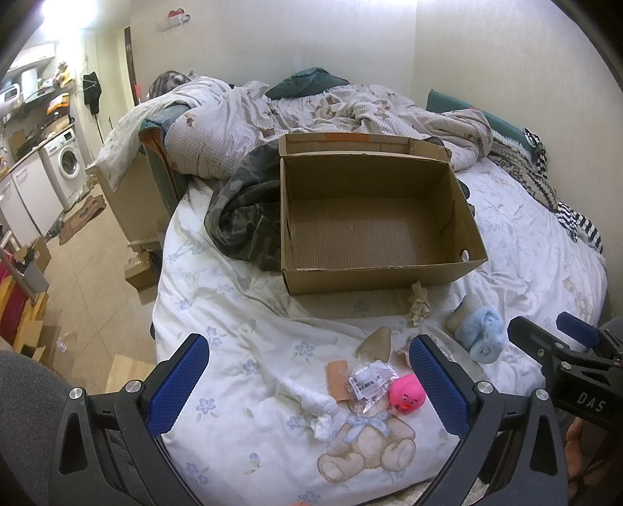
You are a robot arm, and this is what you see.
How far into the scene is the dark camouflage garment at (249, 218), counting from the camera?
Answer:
379 mm
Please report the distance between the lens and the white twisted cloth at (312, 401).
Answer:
237 mm
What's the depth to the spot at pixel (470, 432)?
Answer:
44 mm
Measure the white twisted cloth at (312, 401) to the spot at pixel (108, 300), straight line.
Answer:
1171 mm
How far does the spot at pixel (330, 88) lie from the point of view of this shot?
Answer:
1242 mm
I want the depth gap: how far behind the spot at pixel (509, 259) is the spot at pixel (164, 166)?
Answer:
100 mm
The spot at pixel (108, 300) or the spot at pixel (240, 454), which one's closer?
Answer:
The spot at pixel (240, 454)
